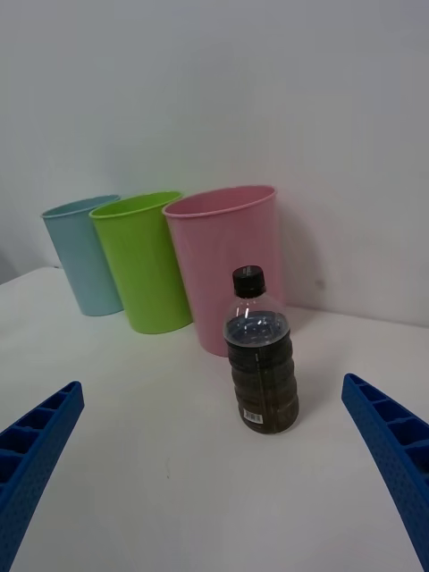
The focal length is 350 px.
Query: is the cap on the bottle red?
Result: no, the bottle's cap is black.
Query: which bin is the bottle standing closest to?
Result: the bottle is standing in front of the pink bin.
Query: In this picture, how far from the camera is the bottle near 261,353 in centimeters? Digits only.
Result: 34
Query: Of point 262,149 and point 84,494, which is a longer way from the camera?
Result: point 262,149
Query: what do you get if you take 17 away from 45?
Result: 45 minus 17 is 28.
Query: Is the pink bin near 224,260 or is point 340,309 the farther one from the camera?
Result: point 340,309
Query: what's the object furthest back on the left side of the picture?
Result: it's a light blue bin.
